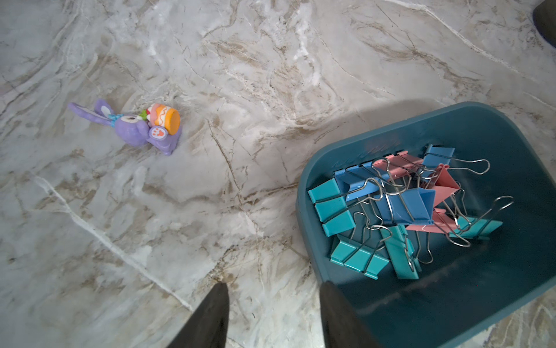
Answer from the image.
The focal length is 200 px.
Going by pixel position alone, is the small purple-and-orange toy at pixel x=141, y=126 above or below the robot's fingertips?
In the shot, the small purple-and-orange toy at pixel x=141, y=126 is above the robot's fingertips.
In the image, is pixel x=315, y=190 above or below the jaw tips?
Pixel x=315, y=190 appears above the jaw tips in the image.
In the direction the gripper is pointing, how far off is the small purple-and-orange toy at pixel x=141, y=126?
124mm along the approach axis.
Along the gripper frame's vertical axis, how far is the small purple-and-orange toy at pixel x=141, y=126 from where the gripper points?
You'd move 46mm up.
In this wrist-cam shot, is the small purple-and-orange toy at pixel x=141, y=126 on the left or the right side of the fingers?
From what I can see, left.
